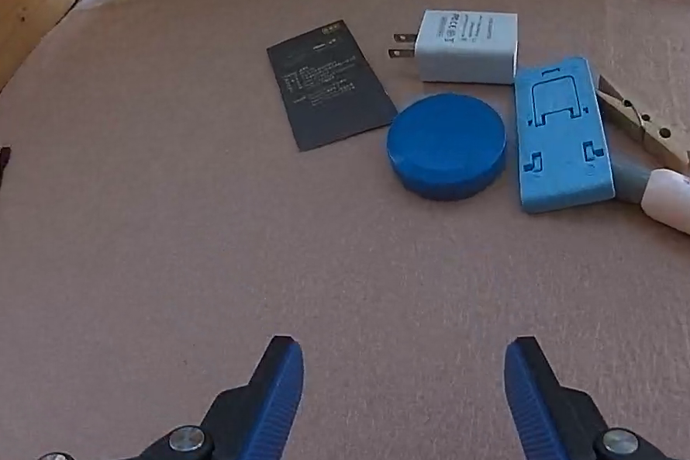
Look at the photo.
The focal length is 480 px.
Which object has less sideways clearance from the picture's right border, the white charger or the wooden clothespin? Answer: the wooden clothespin
Sweeping a vertical line from the image's left edge toward its right, would it reach the white charger before the wooden clothespin? Answer: yes
If a waterline drawn on the image rose steadily from its bottom edge, which of the wooden clothespin or the white charger would it reach first? Answer: the wooden clothespin
